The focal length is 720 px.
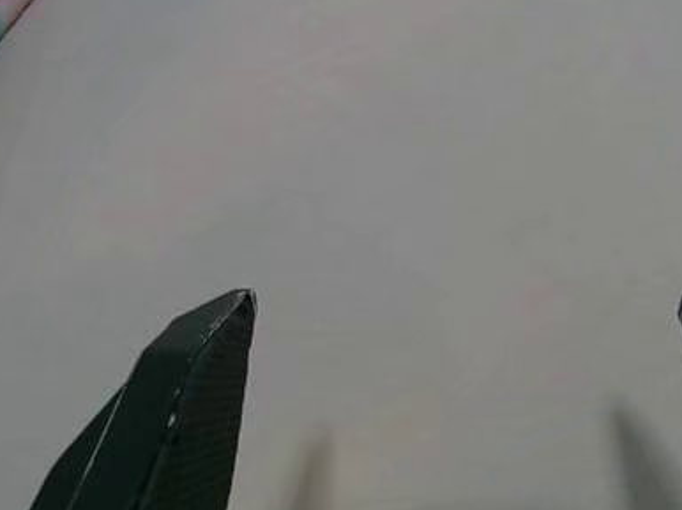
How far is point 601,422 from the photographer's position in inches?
6.29

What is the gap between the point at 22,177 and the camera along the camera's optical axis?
0.344 m

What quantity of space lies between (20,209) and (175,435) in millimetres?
283

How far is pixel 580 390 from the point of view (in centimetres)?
16.5

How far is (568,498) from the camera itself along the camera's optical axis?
0.155m

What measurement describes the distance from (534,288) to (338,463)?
0.221 feet

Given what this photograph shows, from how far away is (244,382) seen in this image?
0.106 metres

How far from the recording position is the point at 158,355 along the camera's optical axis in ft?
0.284

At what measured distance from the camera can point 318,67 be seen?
0.937 ft

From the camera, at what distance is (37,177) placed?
13.30 inches

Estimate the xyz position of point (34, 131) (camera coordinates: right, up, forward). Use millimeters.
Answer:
(-149, 61, 365)

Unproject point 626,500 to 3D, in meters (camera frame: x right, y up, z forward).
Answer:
(0.060, -0.052, 0.149)

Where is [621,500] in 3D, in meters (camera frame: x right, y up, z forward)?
(0.059, -0.052, 0.150)

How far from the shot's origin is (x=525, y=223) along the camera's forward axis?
0.197m
